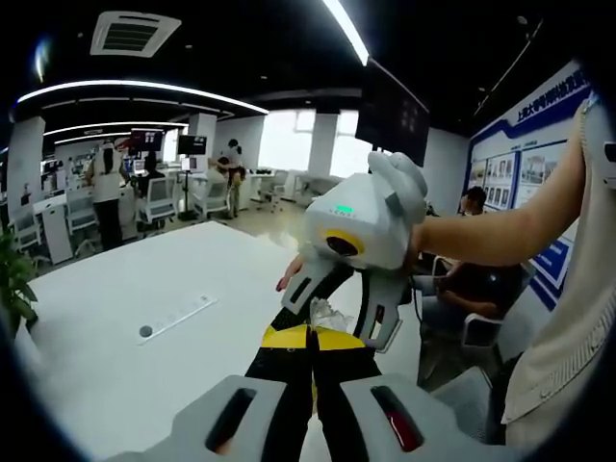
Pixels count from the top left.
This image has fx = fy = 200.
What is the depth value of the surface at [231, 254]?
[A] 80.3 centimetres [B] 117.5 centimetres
A
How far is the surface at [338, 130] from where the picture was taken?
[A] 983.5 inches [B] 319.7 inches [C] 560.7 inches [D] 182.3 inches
D
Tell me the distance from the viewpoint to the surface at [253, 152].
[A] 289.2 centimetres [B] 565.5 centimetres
B
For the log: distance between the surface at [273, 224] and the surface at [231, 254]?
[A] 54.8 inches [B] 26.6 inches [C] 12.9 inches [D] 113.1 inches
D
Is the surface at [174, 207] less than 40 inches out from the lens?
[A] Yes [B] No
B
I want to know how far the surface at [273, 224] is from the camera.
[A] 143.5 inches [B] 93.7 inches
A
